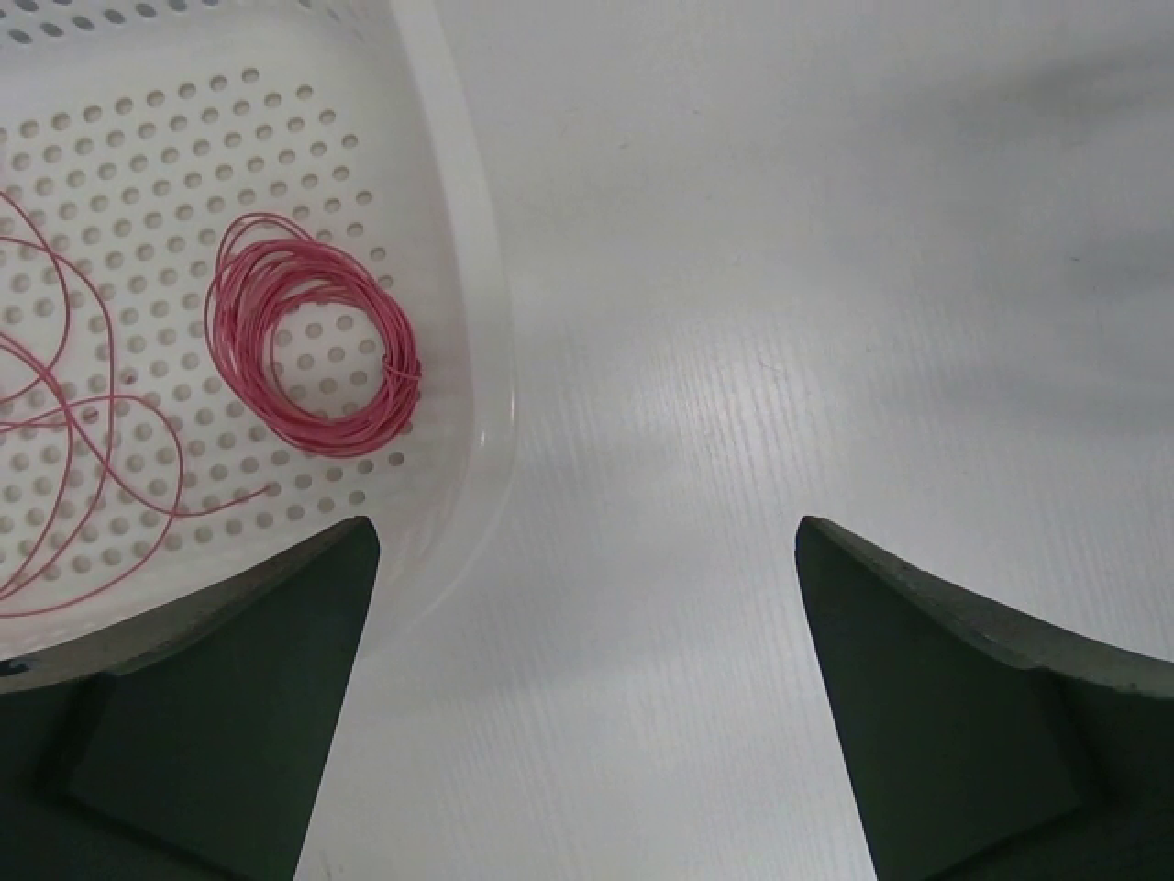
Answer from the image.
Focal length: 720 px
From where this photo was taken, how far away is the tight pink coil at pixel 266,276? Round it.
The camera is 26 centimeters from the tight pink coil at pixel 266,276.
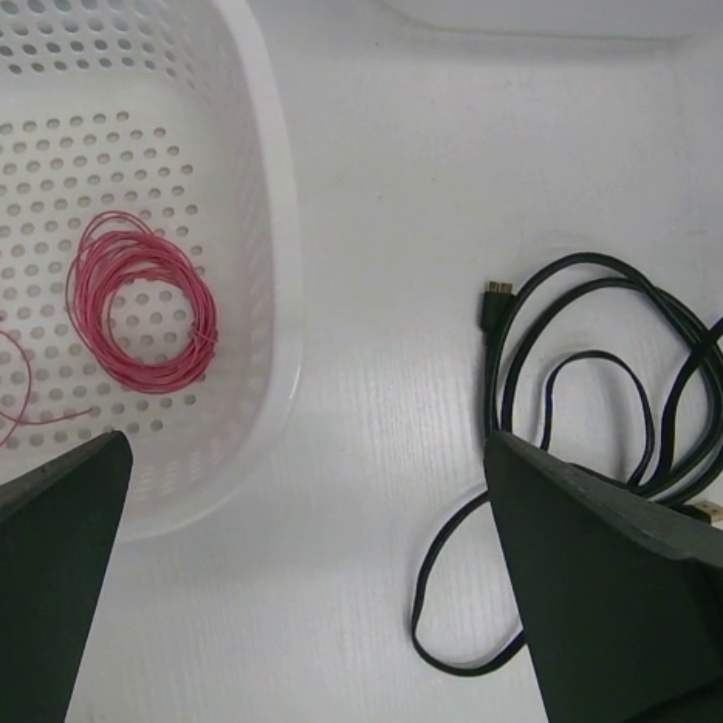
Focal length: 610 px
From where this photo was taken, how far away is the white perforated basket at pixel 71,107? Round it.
The camera is 31 centimeters from the white perforated basket at pixel 71,107.
